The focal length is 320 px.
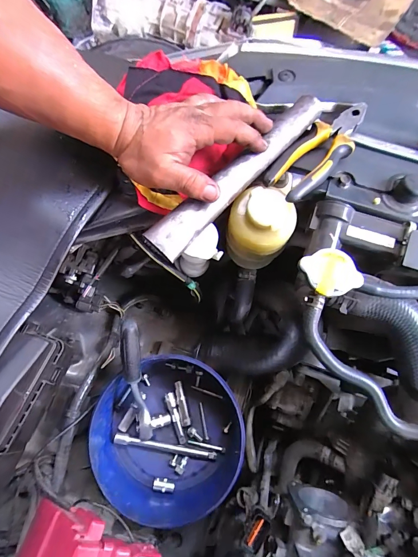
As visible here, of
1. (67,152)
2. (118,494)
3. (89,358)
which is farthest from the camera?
(89,358)

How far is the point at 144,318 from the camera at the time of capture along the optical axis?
1.777 feet

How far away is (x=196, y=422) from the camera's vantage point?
1.542ft

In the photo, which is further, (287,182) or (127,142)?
(287,182)

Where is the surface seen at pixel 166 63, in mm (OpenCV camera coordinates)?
(-46, -230, 340)

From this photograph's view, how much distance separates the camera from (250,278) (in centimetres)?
44.1

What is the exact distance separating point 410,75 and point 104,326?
21.42 inches

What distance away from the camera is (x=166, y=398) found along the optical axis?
0.472m

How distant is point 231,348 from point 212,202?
0.231 m

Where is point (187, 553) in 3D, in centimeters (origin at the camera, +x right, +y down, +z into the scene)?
(-3.0, 38.9, 45.1)

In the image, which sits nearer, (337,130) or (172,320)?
(337,130)

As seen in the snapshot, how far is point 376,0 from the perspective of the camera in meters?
1.394

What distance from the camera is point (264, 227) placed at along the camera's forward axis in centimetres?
33.2

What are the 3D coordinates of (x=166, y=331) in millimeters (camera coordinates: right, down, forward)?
(-70, 88, 532)

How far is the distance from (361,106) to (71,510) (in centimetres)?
55.4

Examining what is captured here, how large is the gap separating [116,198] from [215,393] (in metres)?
0.312

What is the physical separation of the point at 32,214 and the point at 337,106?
0.377 m

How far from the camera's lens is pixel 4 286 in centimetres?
30.4

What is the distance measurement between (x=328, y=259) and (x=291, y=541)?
360mm

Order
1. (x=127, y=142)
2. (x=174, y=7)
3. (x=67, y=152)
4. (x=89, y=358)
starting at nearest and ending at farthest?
1. (x=127, y=142)
2. (x=67, y=152)
3. (x=89, y=358)
4. (x=174, y=7)

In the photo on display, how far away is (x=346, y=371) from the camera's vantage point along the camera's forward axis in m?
0.309

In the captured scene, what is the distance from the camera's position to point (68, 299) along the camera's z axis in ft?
1.581

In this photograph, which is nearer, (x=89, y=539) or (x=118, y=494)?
(x=89, y=539)
